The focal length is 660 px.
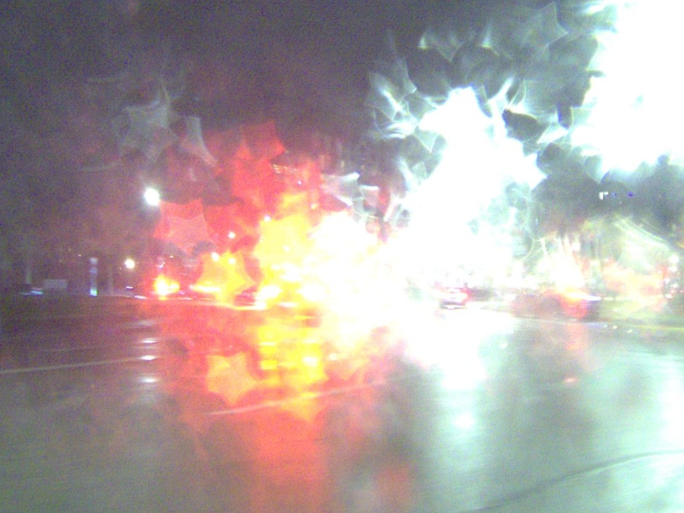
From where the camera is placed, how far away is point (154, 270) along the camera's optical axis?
2280 inches

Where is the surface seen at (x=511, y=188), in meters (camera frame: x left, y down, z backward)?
(-11.62, -4.45, -46.62)

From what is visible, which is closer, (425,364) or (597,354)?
(425,364)

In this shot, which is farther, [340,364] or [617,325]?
[617,325]

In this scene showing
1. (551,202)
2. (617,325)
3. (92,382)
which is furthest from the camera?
(551,202)

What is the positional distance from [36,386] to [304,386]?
3385 millimetres

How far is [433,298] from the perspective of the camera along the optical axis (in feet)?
145

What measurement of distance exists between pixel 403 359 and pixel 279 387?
3651 millimetres

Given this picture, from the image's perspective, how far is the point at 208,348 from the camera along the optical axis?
39.9 ft

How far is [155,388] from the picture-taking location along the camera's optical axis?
819cm

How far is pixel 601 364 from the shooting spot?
11.7 metres

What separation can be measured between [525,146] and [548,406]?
40.8m

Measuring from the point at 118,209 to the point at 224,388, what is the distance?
210 ft

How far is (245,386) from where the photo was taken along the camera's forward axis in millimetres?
8252

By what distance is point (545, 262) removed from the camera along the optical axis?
4630cm

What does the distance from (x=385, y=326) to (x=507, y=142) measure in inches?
799

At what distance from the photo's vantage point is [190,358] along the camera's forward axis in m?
10.7

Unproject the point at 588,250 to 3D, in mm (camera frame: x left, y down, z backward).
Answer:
(-18580, -414, -51392)

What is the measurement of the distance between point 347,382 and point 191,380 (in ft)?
6.86

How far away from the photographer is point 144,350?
1171 centimetres

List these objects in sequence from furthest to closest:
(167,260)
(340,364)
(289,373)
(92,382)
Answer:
(167,260) → (340,364) → (289,373) → (92,382)

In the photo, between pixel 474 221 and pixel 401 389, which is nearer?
pixel 401 389

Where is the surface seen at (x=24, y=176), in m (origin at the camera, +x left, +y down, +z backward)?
(33.99, -8.21, -67.95)
